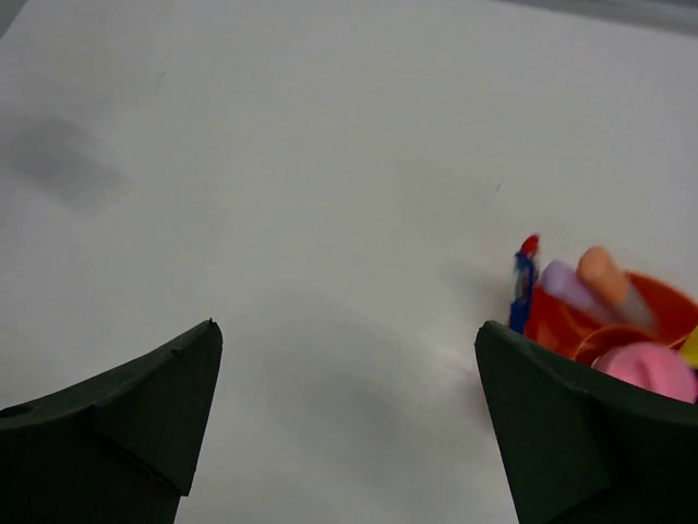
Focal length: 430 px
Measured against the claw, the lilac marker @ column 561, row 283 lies right.
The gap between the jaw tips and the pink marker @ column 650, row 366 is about 6.6 in.
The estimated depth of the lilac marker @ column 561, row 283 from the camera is 10.7 in.
